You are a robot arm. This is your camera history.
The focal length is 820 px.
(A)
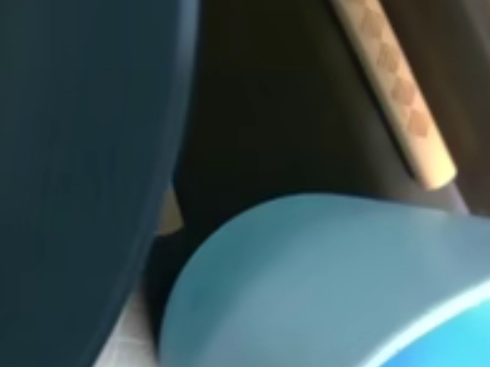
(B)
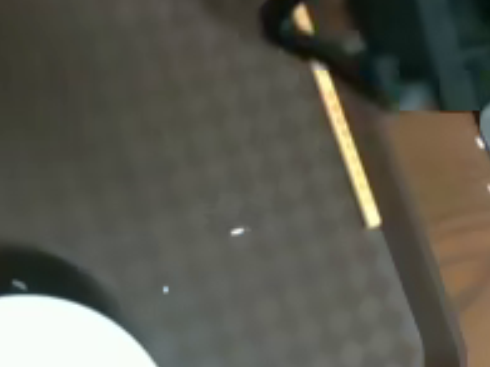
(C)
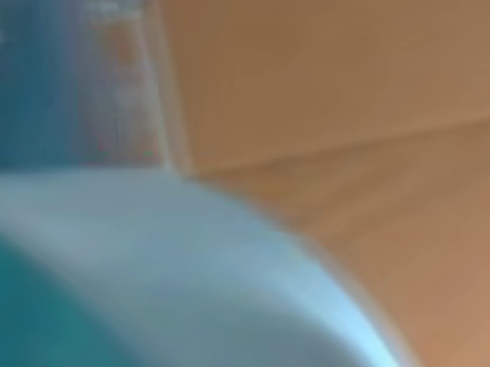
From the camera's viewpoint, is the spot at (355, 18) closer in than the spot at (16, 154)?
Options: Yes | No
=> No
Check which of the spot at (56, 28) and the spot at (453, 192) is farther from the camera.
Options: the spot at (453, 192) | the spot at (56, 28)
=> the spot at (453, 192)
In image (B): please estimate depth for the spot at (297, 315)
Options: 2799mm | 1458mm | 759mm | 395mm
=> 395mm
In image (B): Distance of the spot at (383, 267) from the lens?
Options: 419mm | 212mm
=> 419mm
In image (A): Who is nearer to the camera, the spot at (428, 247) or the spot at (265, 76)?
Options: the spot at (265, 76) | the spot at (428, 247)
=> the spot at (428, 247)
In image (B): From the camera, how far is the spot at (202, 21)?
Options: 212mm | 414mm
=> 414mm
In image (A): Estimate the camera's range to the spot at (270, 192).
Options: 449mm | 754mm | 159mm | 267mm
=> 159mm
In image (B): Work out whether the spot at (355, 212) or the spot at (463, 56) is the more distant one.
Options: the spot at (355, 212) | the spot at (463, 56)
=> the spot at (355, 212)
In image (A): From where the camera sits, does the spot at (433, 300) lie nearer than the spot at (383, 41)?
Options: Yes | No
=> Yes
